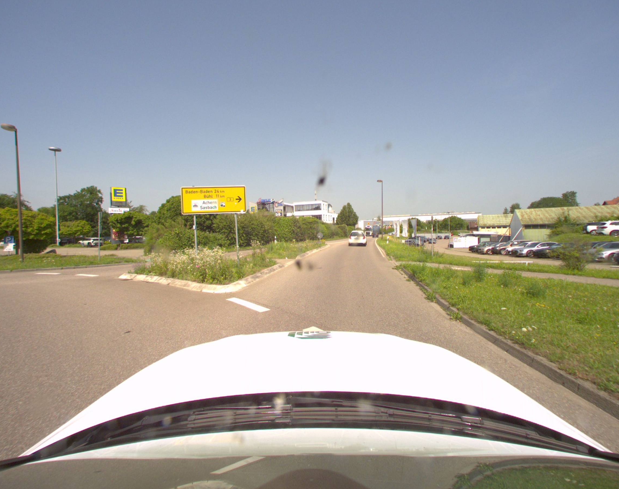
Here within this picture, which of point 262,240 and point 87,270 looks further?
point 262,240

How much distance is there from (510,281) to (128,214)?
4002 centimetres

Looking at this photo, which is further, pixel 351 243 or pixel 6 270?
pixel 351 243

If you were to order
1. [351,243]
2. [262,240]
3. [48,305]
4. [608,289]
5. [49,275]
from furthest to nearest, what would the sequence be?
[262,240], [351,243], [49,275], [608,289], [48,305]

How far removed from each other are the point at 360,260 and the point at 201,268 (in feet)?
25.2

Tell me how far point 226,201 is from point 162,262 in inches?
137

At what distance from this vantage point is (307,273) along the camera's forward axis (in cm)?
971

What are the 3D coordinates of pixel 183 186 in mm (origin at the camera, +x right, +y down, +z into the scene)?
(-5153, -2345, 10561)

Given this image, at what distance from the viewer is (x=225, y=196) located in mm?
10791

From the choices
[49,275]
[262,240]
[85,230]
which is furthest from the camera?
[85,230]

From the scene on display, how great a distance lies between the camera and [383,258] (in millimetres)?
14619

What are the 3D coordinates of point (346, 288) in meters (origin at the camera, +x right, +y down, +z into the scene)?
(0.98, 1.14, 7.08)

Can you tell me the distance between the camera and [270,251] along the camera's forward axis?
56.6 ft

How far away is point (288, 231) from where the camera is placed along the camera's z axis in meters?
34.3

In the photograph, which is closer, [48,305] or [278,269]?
[48,305]

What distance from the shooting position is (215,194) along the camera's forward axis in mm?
10723

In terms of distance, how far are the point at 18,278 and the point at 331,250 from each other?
1642 cm

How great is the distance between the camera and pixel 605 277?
391 inches

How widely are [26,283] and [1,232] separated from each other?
730 inches

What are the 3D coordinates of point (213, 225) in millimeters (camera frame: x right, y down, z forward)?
(-9639, -1897, 25953)

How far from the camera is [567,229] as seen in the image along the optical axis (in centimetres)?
3379

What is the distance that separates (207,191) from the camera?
10654mm

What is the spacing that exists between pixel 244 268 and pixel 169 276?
97.0 inches
